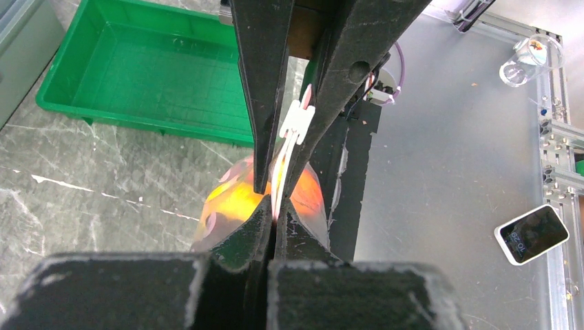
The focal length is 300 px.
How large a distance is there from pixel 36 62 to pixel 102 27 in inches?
5.31

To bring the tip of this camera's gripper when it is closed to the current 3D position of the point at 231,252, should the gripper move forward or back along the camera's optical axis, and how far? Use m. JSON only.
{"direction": "back", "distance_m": 0.070}

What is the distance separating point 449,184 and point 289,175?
0.550 meters

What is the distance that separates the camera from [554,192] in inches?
24.67

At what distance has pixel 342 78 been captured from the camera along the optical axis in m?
0.113

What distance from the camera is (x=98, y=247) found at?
0.461 meters

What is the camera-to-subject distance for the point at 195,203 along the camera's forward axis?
50.6cm

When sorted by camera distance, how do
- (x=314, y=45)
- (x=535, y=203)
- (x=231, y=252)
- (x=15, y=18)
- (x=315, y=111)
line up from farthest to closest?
(x=535, y=203), (x=15, y=18), (x=314, y=45), (x=315, y=111), (x=231, y=252)

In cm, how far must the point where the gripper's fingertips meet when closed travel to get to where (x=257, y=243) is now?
6.3

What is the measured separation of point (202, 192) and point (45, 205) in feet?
0.798

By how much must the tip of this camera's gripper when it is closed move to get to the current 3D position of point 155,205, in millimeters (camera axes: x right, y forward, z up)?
(-221, 345, -47)

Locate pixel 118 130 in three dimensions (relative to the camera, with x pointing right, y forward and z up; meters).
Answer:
(-0.307, 0.525, 0.065)

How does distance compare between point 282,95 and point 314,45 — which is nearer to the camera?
point 282,95

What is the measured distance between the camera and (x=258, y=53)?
0.349 ft

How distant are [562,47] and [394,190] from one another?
68.1 centimetres

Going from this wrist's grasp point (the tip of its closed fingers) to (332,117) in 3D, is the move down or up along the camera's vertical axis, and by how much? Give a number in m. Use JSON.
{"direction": "up", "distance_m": 0.038}

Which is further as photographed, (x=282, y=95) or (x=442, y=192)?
(x=442, y=192)

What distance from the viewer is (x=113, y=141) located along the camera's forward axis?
517 mm

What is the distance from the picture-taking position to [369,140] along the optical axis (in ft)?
1.942

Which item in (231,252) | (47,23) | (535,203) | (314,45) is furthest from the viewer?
(535,203)

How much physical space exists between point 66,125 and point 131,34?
0.723ft

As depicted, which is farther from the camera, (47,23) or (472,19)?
(472,19)

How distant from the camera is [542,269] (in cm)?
56.8

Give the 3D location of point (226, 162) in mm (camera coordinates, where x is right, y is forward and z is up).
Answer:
(-117, 537, 8)

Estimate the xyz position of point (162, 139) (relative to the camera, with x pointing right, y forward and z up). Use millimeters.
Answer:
(-232, 532, 49)

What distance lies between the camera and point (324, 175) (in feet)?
1.819

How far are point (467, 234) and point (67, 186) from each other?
716mm
